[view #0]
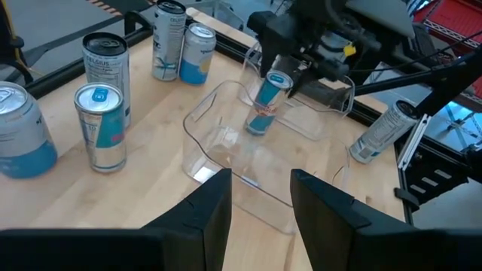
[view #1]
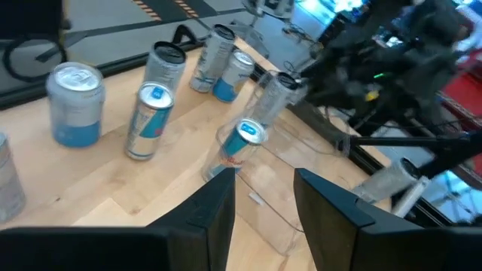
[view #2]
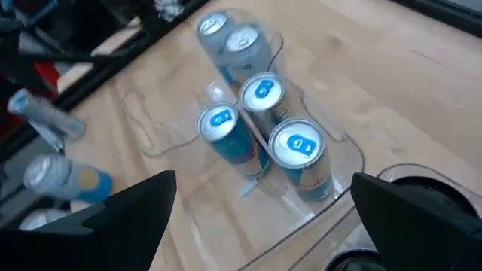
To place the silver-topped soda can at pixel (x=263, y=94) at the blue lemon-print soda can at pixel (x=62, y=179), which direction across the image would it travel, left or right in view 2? left
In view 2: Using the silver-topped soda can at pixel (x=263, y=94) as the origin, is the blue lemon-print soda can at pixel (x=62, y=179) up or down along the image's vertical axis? down
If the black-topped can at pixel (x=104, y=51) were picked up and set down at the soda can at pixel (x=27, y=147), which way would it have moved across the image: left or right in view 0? left
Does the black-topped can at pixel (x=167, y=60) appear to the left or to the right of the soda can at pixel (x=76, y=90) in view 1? right
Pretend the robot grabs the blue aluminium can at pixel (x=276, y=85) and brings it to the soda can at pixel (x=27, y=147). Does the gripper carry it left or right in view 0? left
